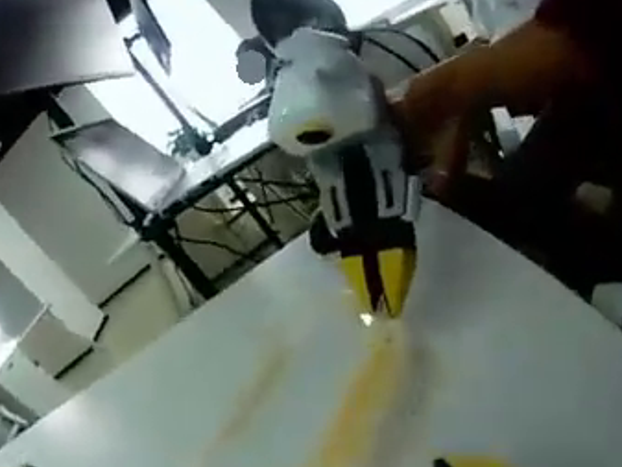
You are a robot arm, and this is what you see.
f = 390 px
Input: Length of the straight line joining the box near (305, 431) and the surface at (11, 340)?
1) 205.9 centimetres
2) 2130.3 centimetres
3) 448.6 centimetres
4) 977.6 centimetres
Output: 3
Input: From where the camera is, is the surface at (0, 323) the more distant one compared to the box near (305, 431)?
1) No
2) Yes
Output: 2
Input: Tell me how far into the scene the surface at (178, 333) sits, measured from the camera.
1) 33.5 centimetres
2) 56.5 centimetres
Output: 2
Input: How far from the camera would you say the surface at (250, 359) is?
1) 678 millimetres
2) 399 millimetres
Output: 2
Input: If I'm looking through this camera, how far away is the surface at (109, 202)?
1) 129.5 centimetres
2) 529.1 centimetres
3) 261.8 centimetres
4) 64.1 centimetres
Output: 4
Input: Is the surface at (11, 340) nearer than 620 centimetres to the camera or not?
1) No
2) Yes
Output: 2
